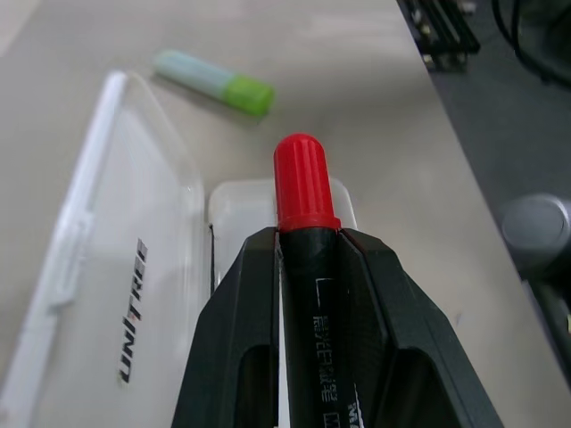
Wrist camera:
How far away from the viewer does pixel 187,267 sit (millimeters)? Just the number. Answer: 219
quick q: pixel 417,196 under 200 millimetres from the cam? Return a boolean. Answer: false
I'm wondering how far pixel 417,196 is from the stubby red marker at 307,233. Answer in millimeters. Just the number. Answer: 179
Estimate the extra distance from the camera to pixel 352,206 compared with pixel 210,305. Answer in millimeters. Just the number. Answer: 175
Is pixel 432,134 nearer to the camera than the stubby red marker at 307,233, or the other way round? Answer: stubby red marker at 307,233
Quick one: depth of pixel 298,229 (millimeters)? Just the number. Answer: 97
